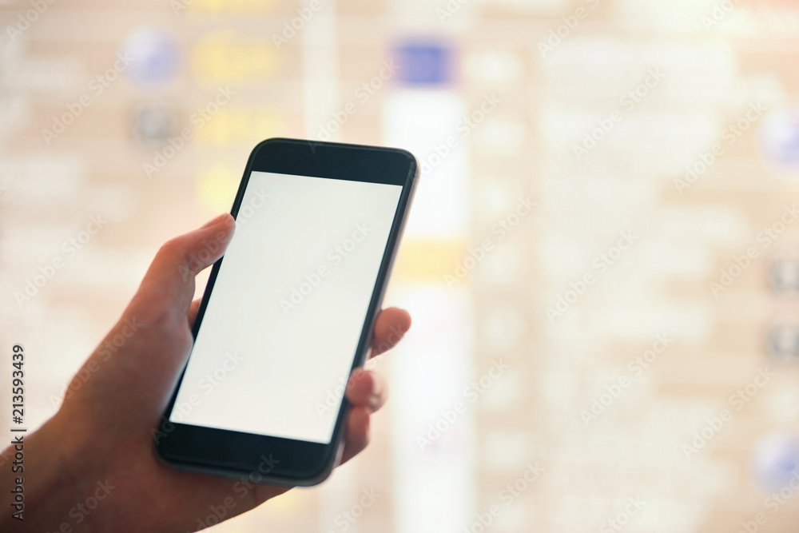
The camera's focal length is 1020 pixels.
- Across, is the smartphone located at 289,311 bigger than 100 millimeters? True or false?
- False.
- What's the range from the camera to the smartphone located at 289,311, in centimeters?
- 39.5 centimeters.
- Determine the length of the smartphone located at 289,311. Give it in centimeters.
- 13.6 centimeters.
